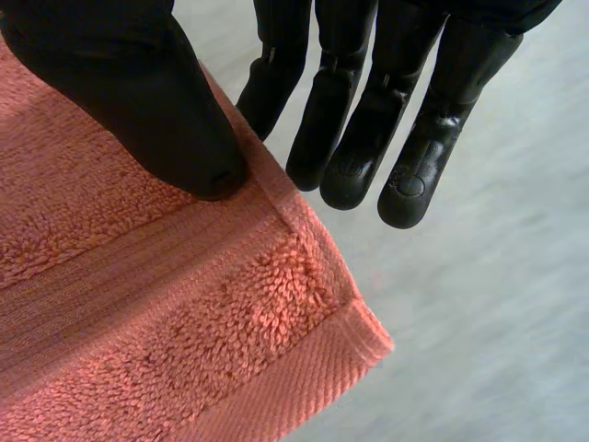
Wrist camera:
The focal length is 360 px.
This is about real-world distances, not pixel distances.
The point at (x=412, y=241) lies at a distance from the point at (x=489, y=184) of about 13.2 centimeters.
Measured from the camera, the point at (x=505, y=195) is 50.9 centimeters away.
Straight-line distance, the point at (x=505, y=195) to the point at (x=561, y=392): 29.2 centimeters.
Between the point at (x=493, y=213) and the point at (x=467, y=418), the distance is 30.2 centimeters.
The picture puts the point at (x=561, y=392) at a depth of 51.2 centimeters.
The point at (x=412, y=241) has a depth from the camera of 51.3 centimeters.
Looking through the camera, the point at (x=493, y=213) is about 50.5 centimeters away.
